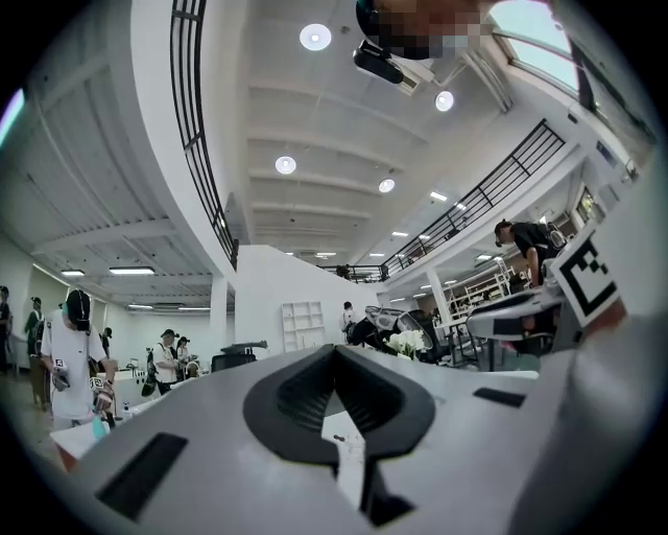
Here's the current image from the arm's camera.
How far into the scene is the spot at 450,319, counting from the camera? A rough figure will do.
Approximately 428 cm.
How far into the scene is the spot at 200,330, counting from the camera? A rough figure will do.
Approximately 461 cm.
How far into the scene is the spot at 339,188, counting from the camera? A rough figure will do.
Approximately 652 cm.
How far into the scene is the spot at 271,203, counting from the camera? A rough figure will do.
Approximately 652 cm.
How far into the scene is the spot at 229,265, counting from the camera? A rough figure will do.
Approximately 341 cm.
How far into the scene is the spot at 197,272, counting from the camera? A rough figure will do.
Approximately 308 cm.
